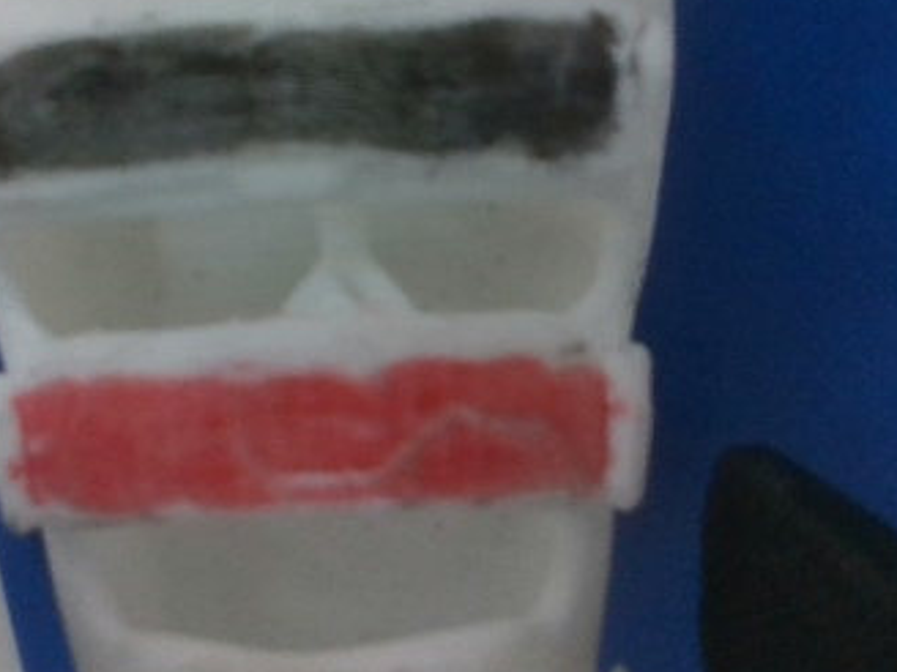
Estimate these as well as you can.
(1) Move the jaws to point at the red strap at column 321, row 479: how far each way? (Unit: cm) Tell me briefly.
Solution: Jog 0.3 centimeters left and 2.1 centimeters up.
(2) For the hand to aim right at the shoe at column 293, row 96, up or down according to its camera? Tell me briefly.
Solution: Up.
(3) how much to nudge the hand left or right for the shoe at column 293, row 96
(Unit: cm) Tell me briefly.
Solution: That's 0.5 centimeters left.
